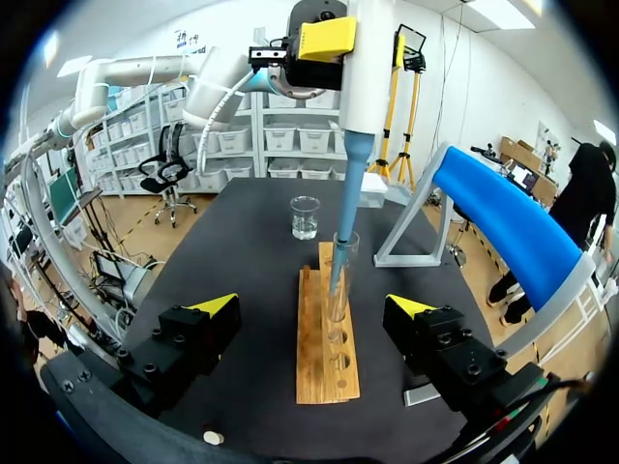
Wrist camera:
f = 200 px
Operator: What's the depth of the rack located at (313, 307) in this frame? No need to be exact. Tell me briefly.
Robot: It's roughly 31cm from the lens.
Operator: the depth at point (152, 184)? No need to be exact. Tell me briefly.
Robot: Somewhere near 144cm.
Operator: How far away from the viewer does point (197, 202) sit? No need to be exact. Tell me briefly.
Robot: Somewhere near 207cm.
Operator: depth of point (279, 362)
No need to be exact. Tell me briefly.
Robot: It's roughly 24cm from the lens.
